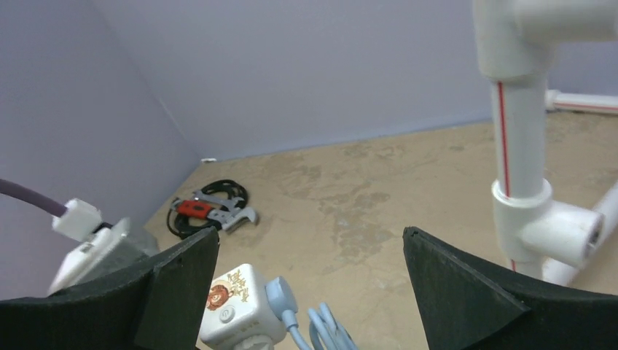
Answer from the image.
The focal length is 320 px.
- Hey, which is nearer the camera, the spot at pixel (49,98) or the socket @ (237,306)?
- The socket @ (237,306)
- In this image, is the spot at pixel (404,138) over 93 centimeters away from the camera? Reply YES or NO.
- NO
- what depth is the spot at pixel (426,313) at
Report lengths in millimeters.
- 119 millimeters
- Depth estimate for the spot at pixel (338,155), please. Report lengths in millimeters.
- 671 millimeters
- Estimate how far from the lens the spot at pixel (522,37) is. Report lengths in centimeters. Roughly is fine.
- 14 centimeters
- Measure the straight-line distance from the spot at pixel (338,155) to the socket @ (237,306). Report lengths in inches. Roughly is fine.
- 18 inches
